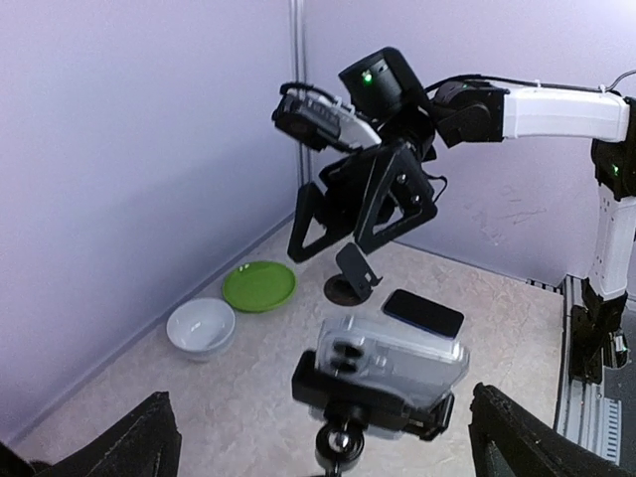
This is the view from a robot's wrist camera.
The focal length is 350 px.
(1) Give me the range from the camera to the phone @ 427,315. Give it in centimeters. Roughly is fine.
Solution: Approximately 62 centimeters
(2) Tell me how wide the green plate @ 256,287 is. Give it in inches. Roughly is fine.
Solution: Approximately 6 inches
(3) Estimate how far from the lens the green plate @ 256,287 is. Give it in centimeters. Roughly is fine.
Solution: Approximately 70 centimeters
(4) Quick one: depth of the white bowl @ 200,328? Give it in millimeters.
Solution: Approximately 577 millimeters
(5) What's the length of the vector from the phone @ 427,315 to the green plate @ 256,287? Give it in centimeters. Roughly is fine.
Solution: Approximately 34 centimeters
